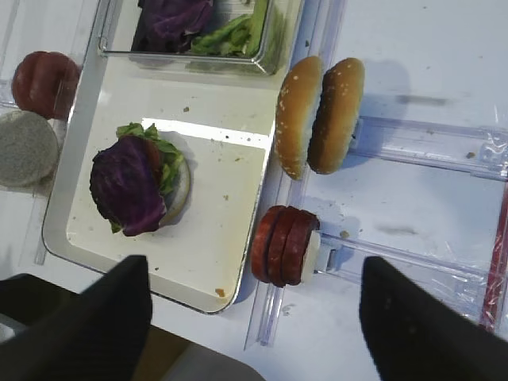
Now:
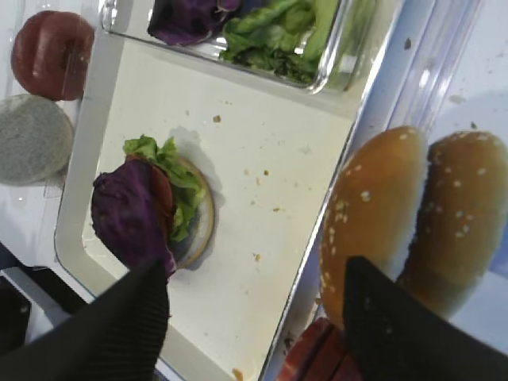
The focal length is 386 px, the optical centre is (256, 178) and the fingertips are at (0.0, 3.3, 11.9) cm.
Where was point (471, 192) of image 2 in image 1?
[346, 74]
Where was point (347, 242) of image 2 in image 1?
[291, 99]
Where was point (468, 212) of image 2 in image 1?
[346, 83]
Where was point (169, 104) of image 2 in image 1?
[146, 107]
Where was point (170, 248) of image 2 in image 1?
[161, 194]
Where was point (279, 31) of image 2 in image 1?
[227, 45]
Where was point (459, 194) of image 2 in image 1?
[340, 77]
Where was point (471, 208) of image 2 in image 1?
[347, 81]
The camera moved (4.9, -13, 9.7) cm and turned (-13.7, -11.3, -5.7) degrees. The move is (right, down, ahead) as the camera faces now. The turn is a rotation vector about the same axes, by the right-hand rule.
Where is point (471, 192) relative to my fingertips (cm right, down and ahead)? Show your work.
Match in image 1: (346, 74)
Lens distortion: small
Without the rotation = (346, 74) rotated by (13.7, 11.3, 5.7) degrees = (463, -31)
Disparity in y = -31 − 192 = -223 px
Pixels from centre = -31 − 178 = -209 px
Depth = (focal length × move down − pixels from centre × move ahead) ÷ disparity = (386 × (-13) − (-209) × 9.7) ÷ (-223) = (-5018 − (-2027.3)) ÷ (-223) = -2990.7 ÷ (-223) = 13.4 cm
Right of the camera = (x − centre x) × depth ÷ focal length = (471 − 256) × 13.4 ÷ 386 = 7.5 cm
Down from the camera = (y − centre y) × depth ÷ focal length = (192 − 178) × 13.4 ÷ 386 = 0.5 cm
From the fingertips = (right, down, depth) − fingertips = (7.5, 0.5, 13.4) − (0.0, 3.3, 11.9) = (7.5, -2.8, 1.5) cm
Would closing now pinch that exact spot? no
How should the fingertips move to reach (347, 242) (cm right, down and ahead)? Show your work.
Match in image 1: (291, 99)
Lens distortion: small
Without the rotation = (291, 99) rotated by (13.7, 11.3, 5.7) degrees = (391, -2)
Disparity in y = -2 − 242 = -244 px
Pixels from centre = -2 − 178 = -180 px
Depth = (focal length × move down − pixels from centre × move ahead) ÷ disparity = (386 × (-13) − (-180) × 9.7) ÷ (-244) = (-5018 − (-1746)) ÷ (-244) = -3272 ÷ (-244) = 13.4 cm
Right of the camera = (x − centre x) × depth ÷ focal length = (347 − 256) × 13.4 ÷ 386 = 3.2 cm
Down from the camera = (y − centre y) × depth ÷ focal length = (242 − 178) × 13.4 ÷ 386 = 2.2 cm
From the fingertips = (right, down, depth) − fingertips = (3.2, 2.2, 13.4) − (0.0, 3.3, 11.9) = (3.2, -1.1, 1.5) cm
Would closing now pinch that exact spot? no
